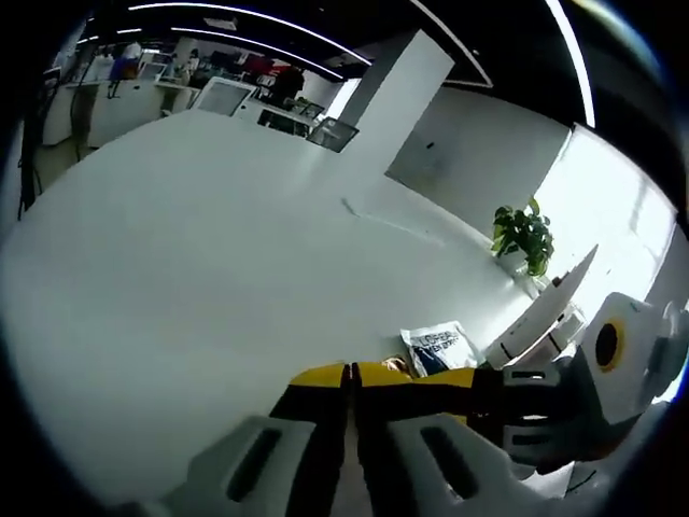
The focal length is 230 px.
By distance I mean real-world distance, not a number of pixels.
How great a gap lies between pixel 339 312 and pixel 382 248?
160 mm

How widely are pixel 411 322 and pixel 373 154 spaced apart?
2878mm

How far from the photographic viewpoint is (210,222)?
177mm

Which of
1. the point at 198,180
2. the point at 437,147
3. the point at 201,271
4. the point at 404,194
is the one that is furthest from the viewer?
the point at 437,147

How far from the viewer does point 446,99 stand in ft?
9.33

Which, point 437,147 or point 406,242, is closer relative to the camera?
point 406,242

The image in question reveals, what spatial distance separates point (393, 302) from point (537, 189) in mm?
2733

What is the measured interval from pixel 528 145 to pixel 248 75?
4.24 m

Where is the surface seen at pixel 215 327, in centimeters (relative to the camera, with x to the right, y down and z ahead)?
(-7.8, 4.0, 11.2)

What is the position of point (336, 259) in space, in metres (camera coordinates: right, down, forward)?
(-0.013, 0.000, 0.233)

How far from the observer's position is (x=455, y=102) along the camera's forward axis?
2.70 meters

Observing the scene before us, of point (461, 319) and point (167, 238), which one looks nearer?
point (167, 238)

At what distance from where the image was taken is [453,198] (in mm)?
2681

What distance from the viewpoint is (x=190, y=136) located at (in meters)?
0.31

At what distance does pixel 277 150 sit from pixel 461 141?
3.10m

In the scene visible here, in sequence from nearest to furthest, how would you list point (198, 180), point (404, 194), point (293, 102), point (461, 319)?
point (198, 180)
point (461, 319)
point (404, 194)
point (293, 102)

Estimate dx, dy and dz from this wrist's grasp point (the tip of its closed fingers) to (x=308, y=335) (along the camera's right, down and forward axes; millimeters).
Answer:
(-24, 0, 19)

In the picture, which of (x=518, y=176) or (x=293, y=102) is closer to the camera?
(x=518, y=176)

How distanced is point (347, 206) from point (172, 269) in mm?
300

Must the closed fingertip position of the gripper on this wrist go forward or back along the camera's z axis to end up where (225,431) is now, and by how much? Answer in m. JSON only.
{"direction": "back", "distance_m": 0.054}

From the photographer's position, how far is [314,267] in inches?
8.06

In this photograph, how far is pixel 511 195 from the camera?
2.06 m

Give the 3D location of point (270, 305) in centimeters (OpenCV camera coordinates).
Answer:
(-5.4, 3.2, 14.7)

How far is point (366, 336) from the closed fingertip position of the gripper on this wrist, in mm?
47

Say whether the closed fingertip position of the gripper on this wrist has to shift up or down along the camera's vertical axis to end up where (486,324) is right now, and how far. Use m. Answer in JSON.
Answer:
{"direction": "down", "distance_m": 0.050}

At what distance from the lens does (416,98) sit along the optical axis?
230.4 cm

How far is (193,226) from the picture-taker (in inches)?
6.35
